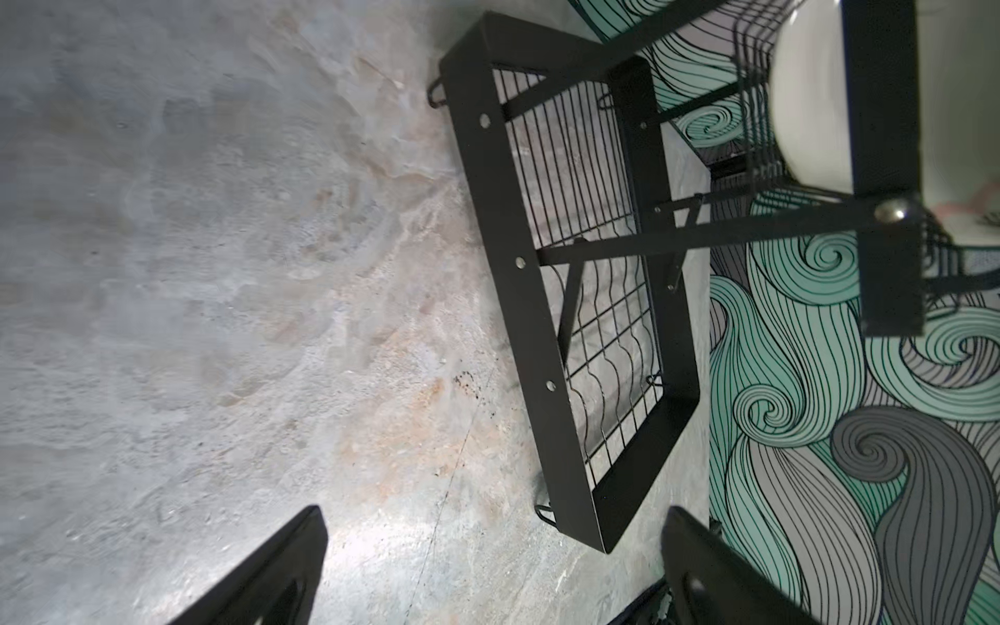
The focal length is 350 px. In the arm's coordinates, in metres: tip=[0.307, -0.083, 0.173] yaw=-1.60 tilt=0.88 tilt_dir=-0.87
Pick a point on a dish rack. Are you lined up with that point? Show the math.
Dish rack: at (581, 198)
Spot straight below the gripper: (318, 422)
Offset right in the image ≈ 0.275 m
Offset up in the image ≈ 0.203 m
Image right, in the arm's axes = (cos(yaw), sin(yaw)) = (cos(-1.60), sin(-1.60)) = (-0.029, -1.000)
Image up, in the arm's axes = (-sin(yaw), cos(yaw)) = (1.000, -0.029)
Move = offset right × image right + offset up × image up = 0.275 × (-0.029, -1.000) + 0.203 × (1.000, -0.029) = (0.195, -0.281) m
New position = tip + move = (0.307, -0.083) + (0.195, -0.281) = (0.502, -0.364) m
Distance to move = √(0.195² + (-0.281)²) = 0.342 m
Lined up (within 0.02 m)? 0.342 ≥ 0.02, so no
